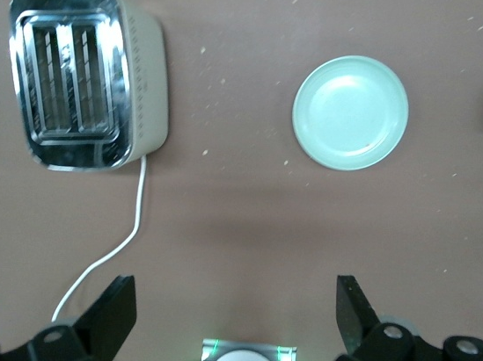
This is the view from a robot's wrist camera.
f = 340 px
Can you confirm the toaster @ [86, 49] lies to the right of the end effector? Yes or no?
no
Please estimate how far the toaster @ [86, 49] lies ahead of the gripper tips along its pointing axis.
30.6 cm
